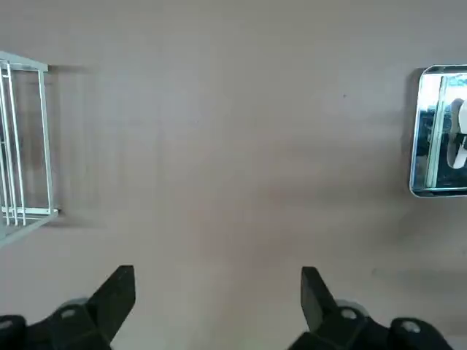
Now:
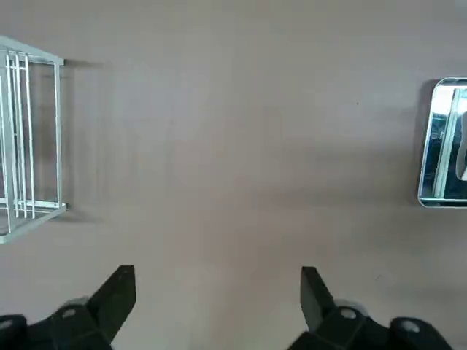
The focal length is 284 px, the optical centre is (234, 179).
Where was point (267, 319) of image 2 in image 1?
[264, 316]
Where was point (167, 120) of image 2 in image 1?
[153, 121]
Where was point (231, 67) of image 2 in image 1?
[215, 65]
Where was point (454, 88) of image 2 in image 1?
[442, 76]
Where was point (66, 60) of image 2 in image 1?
[50, 66]
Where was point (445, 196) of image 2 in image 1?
[437, 185]
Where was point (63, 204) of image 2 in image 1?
[55, 210]
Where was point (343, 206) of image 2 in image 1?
[334, 200]
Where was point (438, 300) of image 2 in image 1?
[435, 291]
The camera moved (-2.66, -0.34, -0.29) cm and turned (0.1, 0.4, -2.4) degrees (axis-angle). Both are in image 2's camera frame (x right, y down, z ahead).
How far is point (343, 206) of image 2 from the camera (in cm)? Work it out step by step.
Match in image 1: (334, 200)
Lens distortion: small
Corrected for the turn = (334, 200) rotated by (-0.1, -0.4, 2.4) degrees = (331, 205)
Parallax in x = 331 - 343 = -12 px
Pixels from centre = 331 - 234 = 97 px
Depth = (focal length * move right - pixels from centre * move ahead) / parallax = (284 * (-2.66) - 97 * (-0.29)) / (-12) = (-755.44 - (-28.13)) / (-12) = -727.31 / (-12) = 60.6 cm
